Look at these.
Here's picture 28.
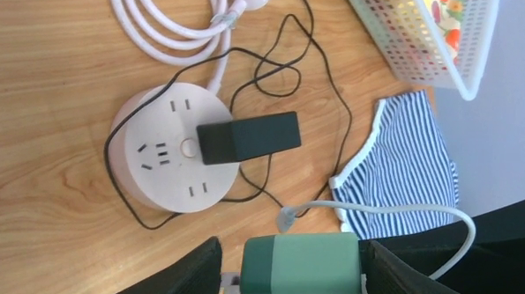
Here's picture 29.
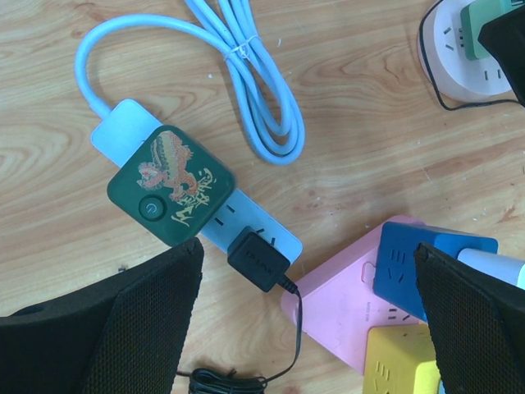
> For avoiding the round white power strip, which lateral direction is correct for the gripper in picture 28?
Right.
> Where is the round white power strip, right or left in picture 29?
Right.
